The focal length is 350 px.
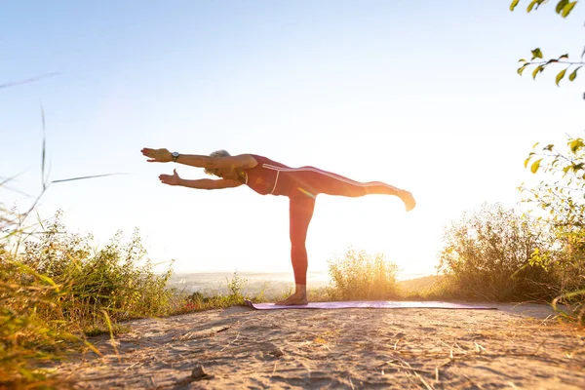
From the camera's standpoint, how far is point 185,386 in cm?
142

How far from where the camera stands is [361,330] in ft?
7.90

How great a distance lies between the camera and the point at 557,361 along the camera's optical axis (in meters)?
1.46

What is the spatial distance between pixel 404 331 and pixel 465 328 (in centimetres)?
47

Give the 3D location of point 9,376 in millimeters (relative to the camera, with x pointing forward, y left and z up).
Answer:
(1061, 851, -547)

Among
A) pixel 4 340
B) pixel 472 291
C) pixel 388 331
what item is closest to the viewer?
pixel 4 340

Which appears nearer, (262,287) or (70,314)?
(70,314)

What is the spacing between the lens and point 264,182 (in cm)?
477

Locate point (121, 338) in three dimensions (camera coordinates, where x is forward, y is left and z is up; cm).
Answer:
(251, 122, -102)

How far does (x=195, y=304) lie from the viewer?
4613mm

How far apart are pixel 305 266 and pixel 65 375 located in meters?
3.29

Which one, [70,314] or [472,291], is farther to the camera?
[472,291]

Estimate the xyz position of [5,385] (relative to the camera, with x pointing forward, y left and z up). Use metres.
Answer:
(1.02, 0.83, -0.55)

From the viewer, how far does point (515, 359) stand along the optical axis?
1.53m

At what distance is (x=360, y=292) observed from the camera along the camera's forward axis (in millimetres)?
6117

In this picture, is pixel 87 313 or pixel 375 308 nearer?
pixel 87 313

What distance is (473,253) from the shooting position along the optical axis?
20.4 feet

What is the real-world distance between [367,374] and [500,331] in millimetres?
1224

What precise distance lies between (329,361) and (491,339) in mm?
967

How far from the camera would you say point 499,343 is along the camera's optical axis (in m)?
1.84

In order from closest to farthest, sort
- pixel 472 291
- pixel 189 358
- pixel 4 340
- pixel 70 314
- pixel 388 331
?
pixel 4 340
pixel 189 358
pixel 388 331
pixel 70 314
pixel 472 291

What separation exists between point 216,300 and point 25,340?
11.5 feet

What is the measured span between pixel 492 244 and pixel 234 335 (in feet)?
17.6
